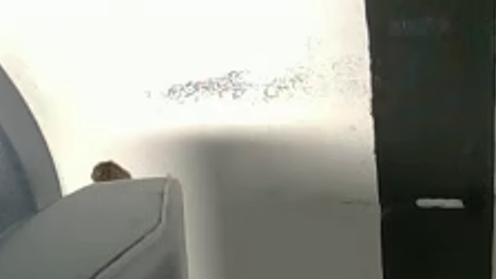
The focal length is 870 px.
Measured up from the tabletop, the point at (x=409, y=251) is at 0.0 centimetres.
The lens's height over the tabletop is 13.8 centimetres.
